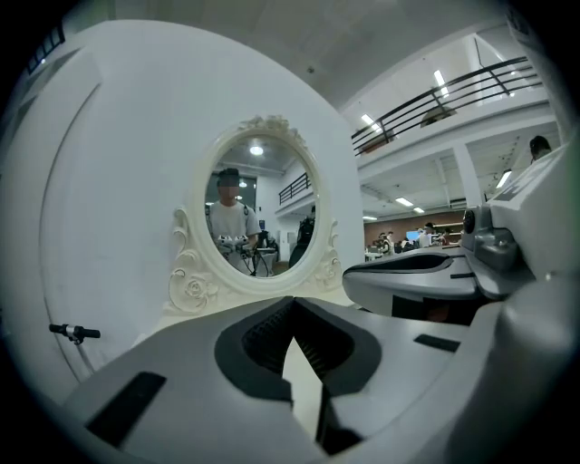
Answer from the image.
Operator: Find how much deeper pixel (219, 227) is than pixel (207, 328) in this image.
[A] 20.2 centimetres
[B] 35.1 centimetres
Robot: B
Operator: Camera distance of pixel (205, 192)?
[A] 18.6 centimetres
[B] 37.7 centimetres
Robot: B
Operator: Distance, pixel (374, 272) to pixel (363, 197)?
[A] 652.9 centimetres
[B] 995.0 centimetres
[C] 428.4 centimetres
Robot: C
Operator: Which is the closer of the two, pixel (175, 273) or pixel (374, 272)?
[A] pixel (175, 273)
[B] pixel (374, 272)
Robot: B
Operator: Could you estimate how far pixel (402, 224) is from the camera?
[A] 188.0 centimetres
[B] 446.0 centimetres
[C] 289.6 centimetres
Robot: B
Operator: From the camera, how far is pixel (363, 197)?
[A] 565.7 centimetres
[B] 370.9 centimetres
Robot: B
